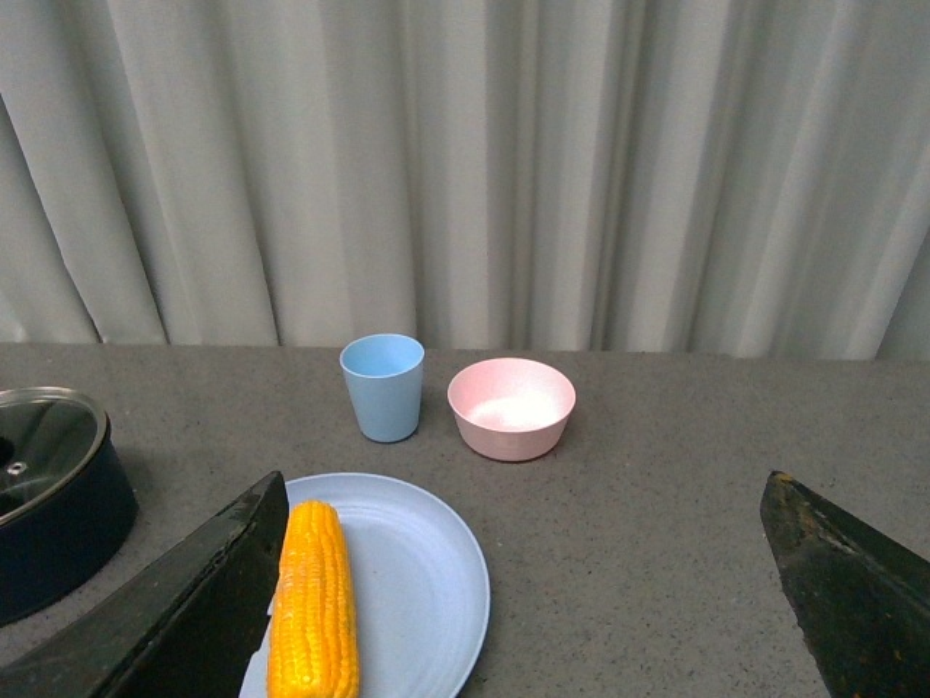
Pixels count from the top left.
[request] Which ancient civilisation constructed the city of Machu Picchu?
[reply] The Inca civilisation
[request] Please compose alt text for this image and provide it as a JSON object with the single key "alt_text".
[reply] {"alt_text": "A tabletop before a pale grey curtain, with a dark lidded pot, a blue cup, a pink bowl and an ear of corn on a plate, viewed between two dark gripper fingers."}
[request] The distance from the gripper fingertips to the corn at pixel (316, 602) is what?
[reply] Roughly 29.1 cm.
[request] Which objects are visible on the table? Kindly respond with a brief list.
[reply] Lidded pot, blue cup, pink bowl, plate, corn cob
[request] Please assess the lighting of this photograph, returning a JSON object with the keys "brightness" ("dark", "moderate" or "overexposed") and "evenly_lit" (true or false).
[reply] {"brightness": "moderate", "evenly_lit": true}
